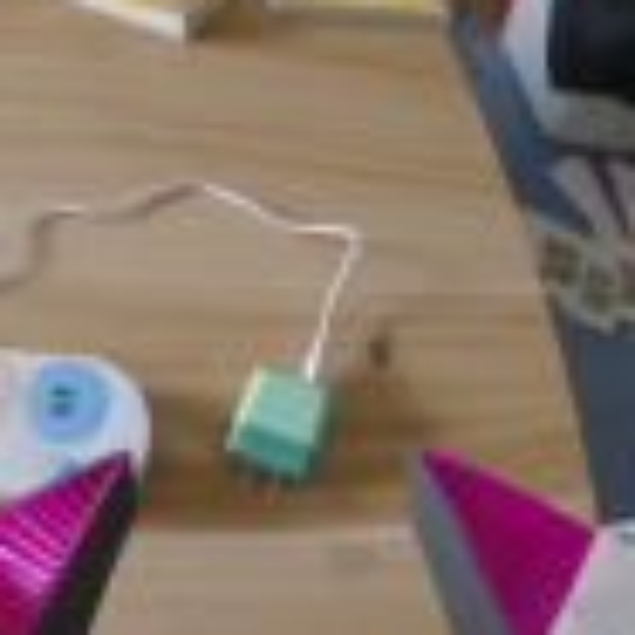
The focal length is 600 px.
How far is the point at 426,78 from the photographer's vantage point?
18.96 inches

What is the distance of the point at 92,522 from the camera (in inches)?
4.64

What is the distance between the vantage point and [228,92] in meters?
0.420

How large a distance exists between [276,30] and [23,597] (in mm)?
486

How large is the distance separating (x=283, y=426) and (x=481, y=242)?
206 millimetres

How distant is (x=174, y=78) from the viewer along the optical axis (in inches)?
16.35

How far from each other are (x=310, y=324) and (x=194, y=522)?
128mm

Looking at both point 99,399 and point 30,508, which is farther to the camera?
point 99,399

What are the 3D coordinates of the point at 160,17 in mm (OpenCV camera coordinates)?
(-124, -240, 426)

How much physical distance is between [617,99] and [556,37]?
0.255 meters

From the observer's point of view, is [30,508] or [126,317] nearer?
[30,508]

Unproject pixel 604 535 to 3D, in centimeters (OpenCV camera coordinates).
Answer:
(5.9, 4.6, 10.6)

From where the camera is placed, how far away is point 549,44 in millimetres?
1448

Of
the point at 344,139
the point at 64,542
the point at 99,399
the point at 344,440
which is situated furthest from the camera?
the point at 344,139

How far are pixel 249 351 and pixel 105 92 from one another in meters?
0.227

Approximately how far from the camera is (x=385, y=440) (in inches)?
12.38

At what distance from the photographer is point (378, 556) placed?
0.926 ft

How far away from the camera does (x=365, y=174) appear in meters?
0.407

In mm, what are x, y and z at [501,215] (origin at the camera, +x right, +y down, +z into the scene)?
(136, -71, 418)

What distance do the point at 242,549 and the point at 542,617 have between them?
0.208m

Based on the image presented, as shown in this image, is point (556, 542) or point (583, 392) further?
point (583, 392)

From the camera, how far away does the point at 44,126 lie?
366 millimetres

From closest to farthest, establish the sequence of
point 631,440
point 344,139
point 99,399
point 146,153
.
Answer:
1. point 99,399
2. point 146,153
3. point 344,139
4. point 631,440
